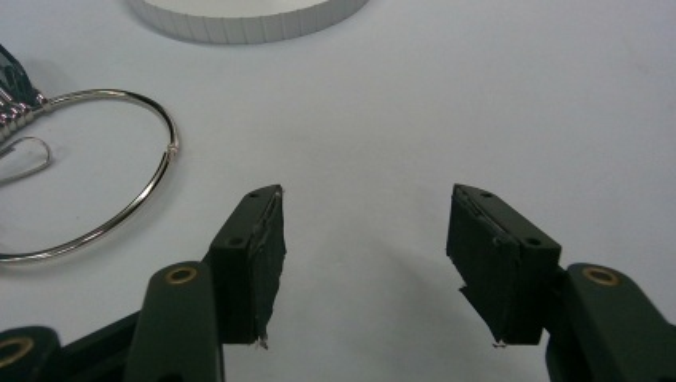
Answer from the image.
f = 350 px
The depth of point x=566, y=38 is 0.198 meters.
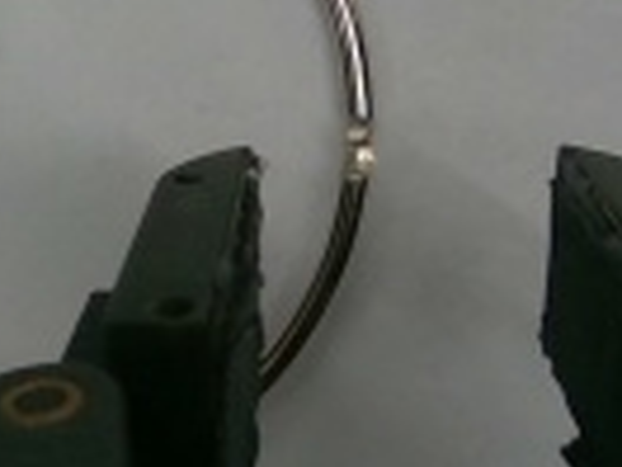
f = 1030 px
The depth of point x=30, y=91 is 0.132 meters.
